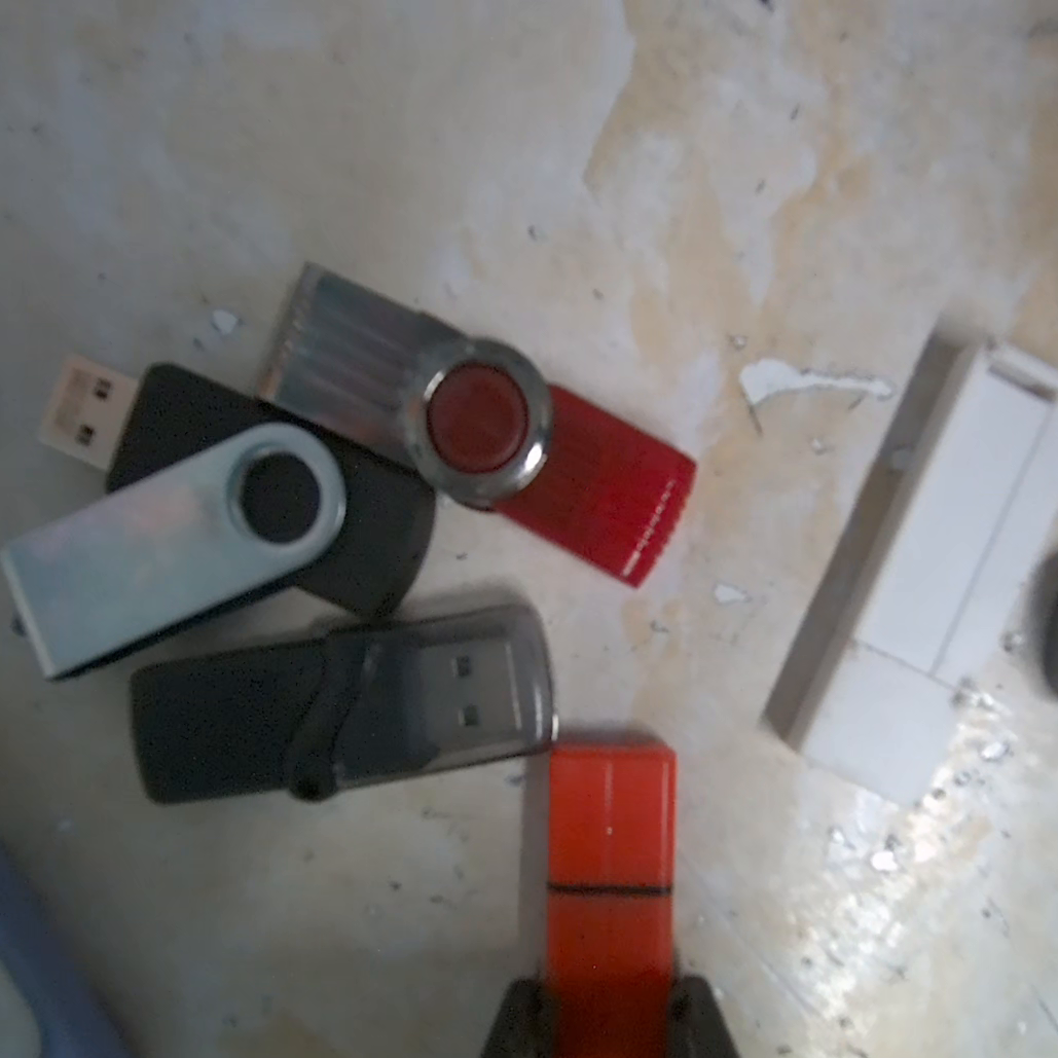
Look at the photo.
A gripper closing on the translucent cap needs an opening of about 17 mm.
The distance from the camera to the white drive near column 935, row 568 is 88 mm.
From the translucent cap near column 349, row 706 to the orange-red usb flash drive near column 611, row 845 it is 35 mm.
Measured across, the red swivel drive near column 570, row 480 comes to 17 mm.
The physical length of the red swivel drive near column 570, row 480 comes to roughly 53 mm.
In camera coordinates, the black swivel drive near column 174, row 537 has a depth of 80 mm.
